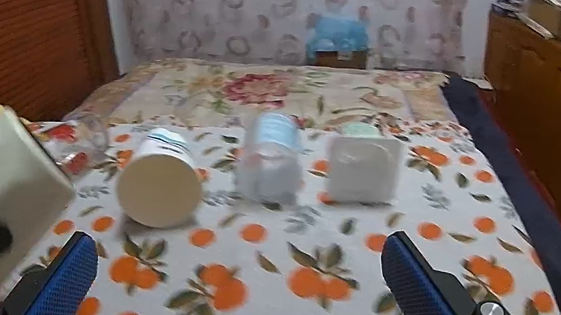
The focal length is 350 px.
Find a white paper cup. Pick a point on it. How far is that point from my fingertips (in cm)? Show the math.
Where the fingertips would meet: at (242, 235), depth ≈ 12.9 cm
White paper cup: at (160, 190), depth ≈ 27.8 cm
Ahead = object depth - fingertip depth = 27.8 - 12.9 = 14.9 cm
Right of the fingertips ≈ -6.5 cm
Down from the fingertips ≈ 0.6 cm
Distance = √(ahead² + right² + down²) = √(14.9² + (-6.5)² + 0.6²) = 16.3 cm
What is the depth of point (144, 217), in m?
0.28
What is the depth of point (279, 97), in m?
1.22
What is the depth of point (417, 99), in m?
1.14
